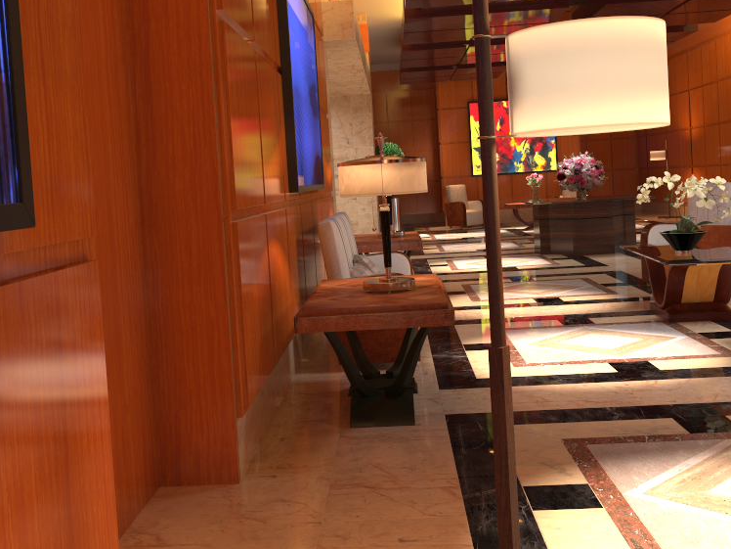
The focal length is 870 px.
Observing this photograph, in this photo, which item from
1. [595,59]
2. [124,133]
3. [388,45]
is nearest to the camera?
[595,59]

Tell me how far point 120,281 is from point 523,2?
930 centimetres

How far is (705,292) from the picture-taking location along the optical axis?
21.3ft

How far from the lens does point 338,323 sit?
3924 millimetres

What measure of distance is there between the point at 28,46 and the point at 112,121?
1634 mm

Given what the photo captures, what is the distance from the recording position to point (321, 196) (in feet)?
25.4

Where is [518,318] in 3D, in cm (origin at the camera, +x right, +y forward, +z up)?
(123, 702, -35)

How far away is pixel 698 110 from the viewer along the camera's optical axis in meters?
17.7

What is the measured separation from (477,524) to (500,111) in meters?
17.8

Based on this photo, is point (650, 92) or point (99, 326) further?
point (99, 326)

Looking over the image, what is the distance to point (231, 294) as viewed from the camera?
3454mm

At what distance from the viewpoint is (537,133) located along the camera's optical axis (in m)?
1.82

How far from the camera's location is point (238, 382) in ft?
11.5

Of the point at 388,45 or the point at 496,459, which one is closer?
the point at 496,459

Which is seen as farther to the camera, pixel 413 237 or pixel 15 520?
pixel 413 237

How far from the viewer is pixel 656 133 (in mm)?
20616

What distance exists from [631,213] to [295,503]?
9.80 meters

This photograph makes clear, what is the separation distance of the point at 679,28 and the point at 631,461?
12207mm

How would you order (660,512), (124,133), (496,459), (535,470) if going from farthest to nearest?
(535,470) > (124,133) > (660,512) > (496,459)

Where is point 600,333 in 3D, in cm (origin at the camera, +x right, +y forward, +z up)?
(166, 621, -41)

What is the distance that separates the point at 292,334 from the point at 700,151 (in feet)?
48.8

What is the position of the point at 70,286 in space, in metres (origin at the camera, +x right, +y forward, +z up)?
(-0.57, 1.67, -0.02)

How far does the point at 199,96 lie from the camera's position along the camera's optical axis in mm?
3342
